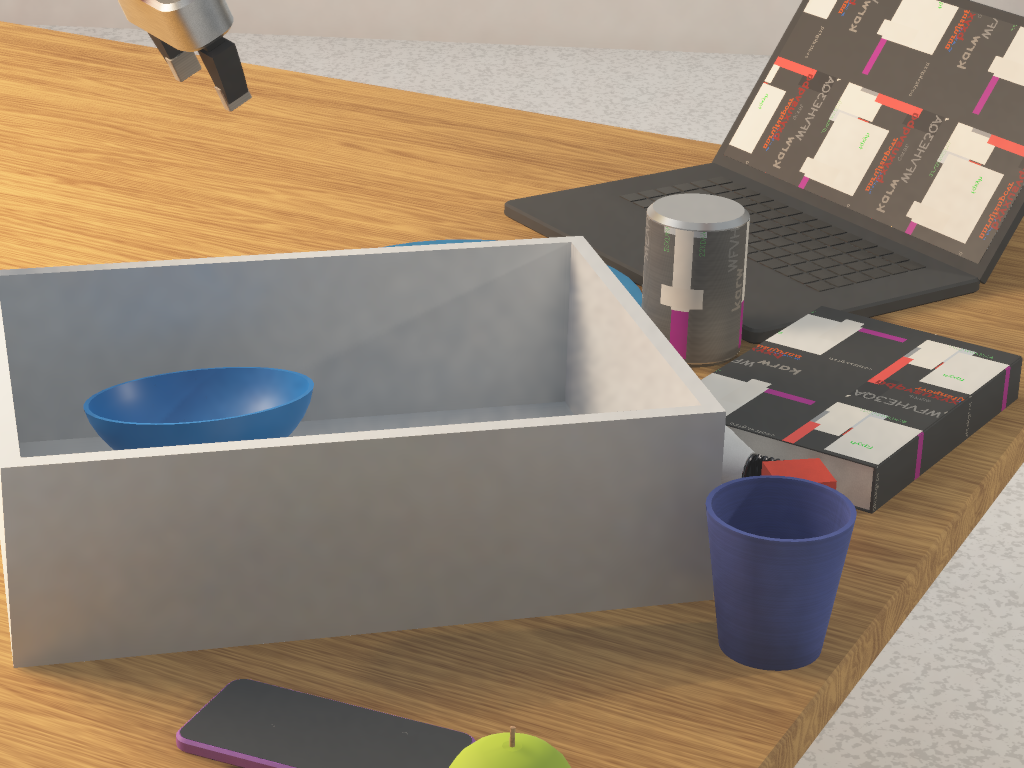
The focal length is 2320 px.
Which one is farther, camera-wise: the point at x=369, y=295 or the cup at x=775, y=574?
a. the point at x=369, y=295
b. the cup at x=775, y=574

a.

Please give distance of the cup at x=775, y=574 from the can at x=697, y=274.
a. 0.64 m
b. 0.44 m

b.

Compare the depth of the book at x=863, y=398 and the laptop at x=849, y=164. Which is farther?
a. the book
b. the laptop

b.

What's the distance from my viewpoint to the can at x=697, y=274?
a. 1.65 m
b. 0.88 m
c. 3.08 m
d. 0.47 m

a.

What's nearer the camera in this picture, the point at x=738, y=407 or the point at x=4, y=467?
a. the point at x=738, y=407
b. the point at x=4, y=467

b.

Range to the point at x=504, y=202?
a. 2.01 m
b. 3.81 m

a.

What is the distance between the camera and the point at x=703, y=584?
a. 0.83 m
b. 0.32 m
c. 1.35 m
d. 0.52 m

c.

